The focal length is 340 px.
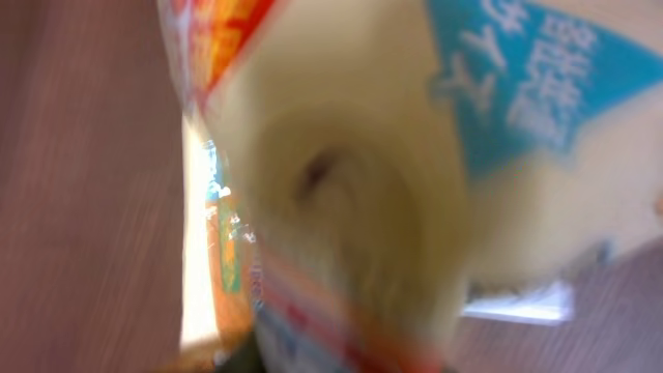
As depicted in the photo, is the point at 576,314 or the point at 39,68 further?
the point at 39,68

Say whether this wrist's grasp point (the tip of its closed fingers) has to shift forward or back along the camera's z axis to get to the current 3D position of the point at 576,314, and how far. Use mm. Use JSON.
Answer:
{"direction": "forward", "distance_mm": 114}

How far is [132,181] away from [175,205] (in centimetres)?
4.4

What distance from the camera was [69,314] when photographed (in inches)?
11.60

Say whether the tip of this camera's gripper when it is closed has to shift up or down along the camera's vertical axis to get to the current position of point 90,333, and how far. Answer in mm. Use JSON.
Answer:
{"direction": "down", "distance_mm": 95}

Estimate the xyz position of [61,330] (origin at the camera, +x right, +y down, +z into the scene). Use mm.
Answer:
(-239, 130, 298)

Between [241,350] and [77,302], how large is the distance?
1.042 ft

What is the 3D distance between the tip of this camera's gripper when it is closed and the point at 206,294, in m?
0.202

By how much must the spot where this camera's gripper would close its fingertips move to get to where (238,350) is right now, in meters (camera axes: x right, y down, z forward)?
(-0.016, -0.005, -0.034)

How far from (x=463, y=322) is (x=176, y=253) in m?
0.220

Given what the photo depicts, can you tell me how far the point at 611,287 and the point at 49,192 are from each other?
16.99 inches

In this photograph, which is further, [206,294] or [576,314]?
[206,294]

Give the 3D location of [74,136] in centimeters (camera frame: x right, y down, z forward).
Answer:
(-21.6, -4.2, 28.3)

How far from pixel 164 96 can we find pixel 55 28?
12.0cm

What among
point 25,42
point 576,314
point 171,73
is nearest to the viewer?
point 576,314

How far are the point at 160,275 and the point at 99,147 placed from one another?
118 mm

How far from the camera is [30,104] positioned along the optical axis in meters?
0.290

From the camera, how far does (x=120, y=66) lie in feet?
0.884

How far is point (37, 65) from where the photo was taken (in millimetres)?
287

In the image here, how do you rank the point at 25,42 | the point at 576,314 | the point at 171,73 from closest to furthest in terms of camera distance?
the point at 576,314 < the point at 171,73 < the point at 25,42

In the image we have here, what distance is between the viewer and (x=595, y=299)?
207 millimetres

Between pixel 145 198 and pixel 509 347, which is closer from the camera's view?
pixel 509 347

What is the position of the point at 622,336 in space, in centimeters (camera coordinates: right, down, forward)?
(18.0, 9.3, 20.5)

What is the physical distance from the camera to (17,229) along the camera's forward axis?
30.1 cm

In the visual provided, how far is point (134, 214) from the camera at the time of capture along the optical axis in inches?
10.81

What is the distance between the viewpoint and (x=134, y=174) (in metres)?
0.272

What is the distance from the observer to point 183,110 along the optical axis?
25.9 centimetres
